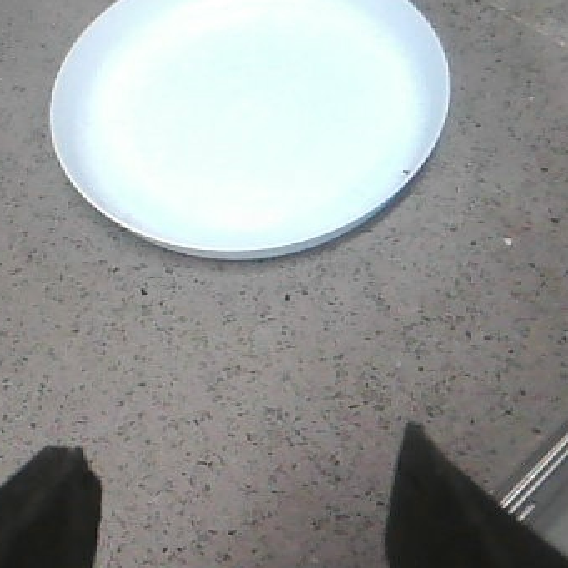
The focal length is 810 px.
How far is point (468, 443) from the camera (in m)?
0.30
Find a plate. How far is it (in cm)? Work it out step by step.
Location: (250, 105)
Endpoints: (49, 109), (448, 109)
Size in pixels = 448 − 49 = 399 px
Real size ≈ 18.2 cm
Depth = focal length × real size / size in pixels = 810 × 18.2 / 399 = 36.9 cm
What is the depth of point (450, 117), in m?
0.38
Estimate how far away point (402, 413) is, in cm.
30.8
